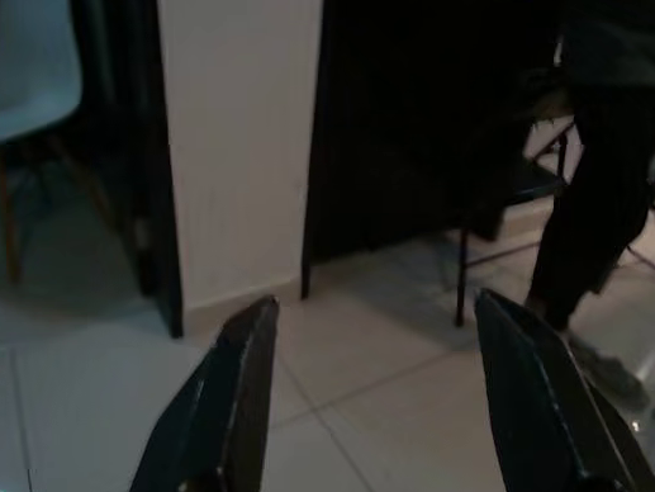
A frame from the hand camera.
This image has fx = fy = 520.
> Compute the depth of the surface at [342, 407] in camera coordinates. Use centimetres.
110.8
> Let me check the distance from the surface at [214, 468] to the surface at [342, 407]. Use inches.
42.9
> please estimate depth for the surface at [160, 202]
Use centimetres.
101.4
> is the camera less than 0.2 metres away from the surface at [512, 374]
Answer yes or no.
yes
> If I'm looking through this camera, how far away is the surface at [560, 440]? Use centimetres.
7.0
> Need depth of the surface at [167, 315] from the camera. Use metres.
1.212
